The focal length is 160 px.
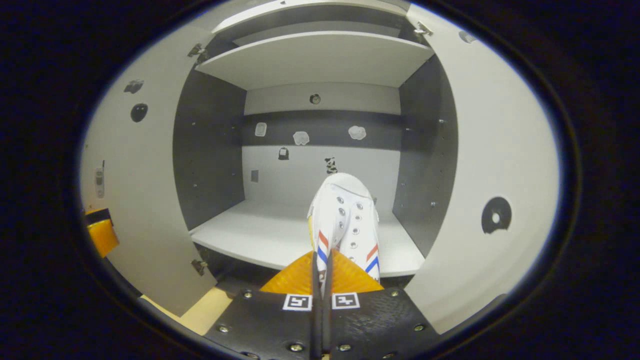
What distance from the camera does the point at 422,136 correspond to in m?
0.28

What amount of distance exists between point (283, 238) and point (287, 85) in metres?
0.49

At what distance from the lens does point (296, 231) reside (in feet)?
1.14

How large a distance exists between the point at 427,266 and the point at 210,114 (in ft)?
1.95

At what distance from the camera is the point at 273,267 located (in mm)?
236

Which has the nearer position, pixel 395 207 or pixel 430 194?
pixel 430 194

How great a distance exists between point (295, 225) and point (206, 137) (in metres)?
0.34

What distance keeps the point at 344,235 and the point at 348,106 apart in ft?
1.31

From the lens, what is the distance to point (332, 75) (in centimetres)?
34.1

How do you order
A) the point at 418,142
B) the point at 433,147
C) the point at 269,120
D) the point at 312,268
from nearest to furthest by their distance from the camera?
the point at 312,268
the point at 433,147
the point at 418,142
the point at 269,120

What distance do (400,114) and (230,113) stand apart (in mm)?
500

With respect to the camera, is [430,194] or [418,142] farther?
[418,142]

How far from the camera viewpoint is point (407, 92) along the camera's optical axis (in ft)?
1.03

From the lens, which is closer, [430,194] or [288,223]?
[430,194]

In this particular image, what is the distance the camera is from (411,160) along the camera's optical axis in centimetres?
34.2

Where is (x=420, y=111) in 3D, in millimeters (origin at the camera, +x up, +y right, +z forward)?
(176, 212, 264)

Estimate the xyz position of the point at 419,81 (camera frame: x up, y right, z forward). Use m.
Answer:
(0.250, 0.212, 0.231)

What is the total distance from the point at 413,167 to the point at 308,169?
0.944 ft

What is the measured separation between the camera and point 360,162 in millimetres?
442

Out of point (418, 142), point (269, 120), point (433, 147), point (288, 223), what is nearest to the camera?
point (433, 147)

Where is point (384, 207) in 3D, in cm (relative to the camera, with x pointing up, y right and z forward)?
(-8.4, 19.7, 46.7)

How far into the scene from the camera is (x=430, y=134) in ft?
0.79

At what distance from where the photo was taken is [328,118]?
0.42 metres
